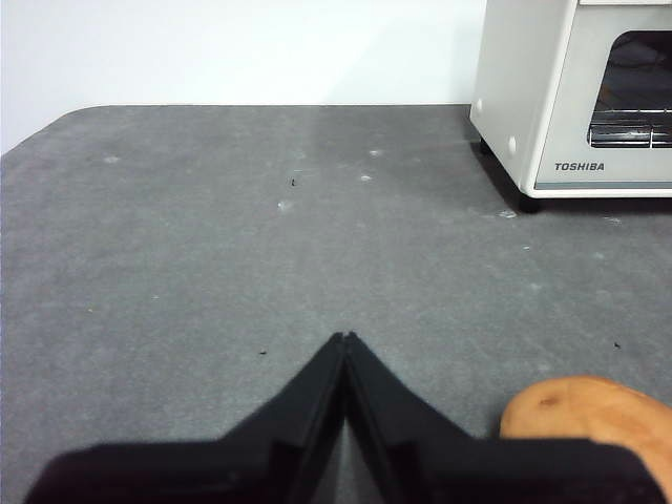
Q: Out of the surface at (491, 55) and the surface at (643, 22), which one is the farther away?
A: Looks like the surface at (491, 55).
Q: Find the depth of the surface at (507, 159).
A: Its depth is about 44.5 centimetres.
Q: What's the distance from my viewpoint to the surface at (381, 354)?
A: 28.9 centimetres from the camera.
Q: Can you tell how far the surface at (506, 277) is from the camera?
A: I'd estimate 35.6 centimetres.
Q: distance from the surface at (507, 159) to the surface at (602, 101)?
A: It comes to 9.5 centimetres.
Q: How far apart, point to point, are the surface at (506, 277) and the surface at (648, 232)?
A: Roughly 15.4 centimetres.
Q: Estimate the camera's range to the surface at (648, 232).
A: The surface at (648, 232) sits about 41.1 centimetres away.
